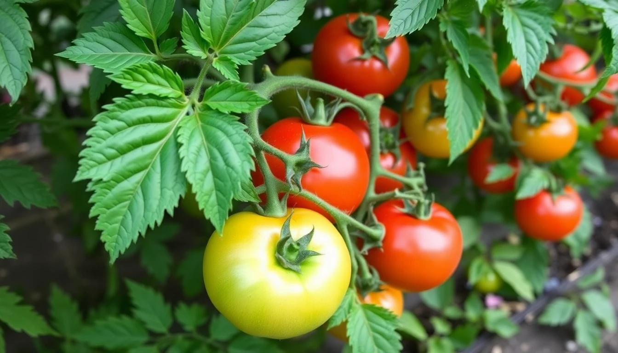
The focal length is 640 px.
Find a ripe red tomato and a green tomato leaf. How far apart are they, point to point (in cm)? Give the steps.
Ripe red tomato: pixel (325, 154), depth ≈ 37.9 cm
Green tomato leaf: pixel (133, 167), depth ≈ 32.6 cm
Difference in the image plane ≈ 10.0 cm
Depth difference = 37.9 - 32.6 = 5.3 cm
Distance = √(difference in the image plane² + depth difference²) = √(10.0² + 5.3²) = 11.3 cm
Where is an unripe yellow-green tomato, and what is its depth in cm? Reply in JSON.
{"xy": [290, 96], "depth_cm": 47.7}
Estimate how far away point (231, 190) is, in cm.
31.9
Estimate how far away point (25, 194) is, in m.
0.436
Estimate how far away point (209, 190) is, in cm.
31.9
